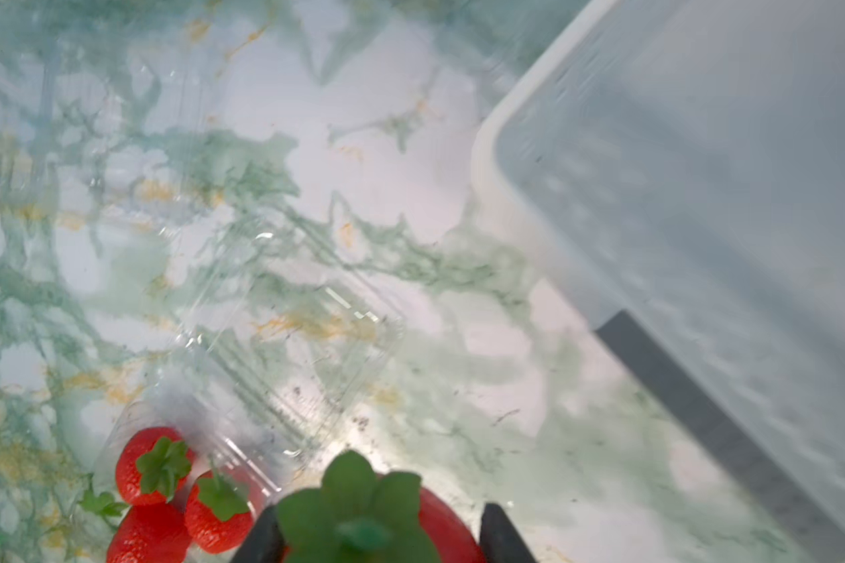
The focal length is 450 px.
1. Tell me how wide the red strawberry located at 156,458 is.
36 millimetres.
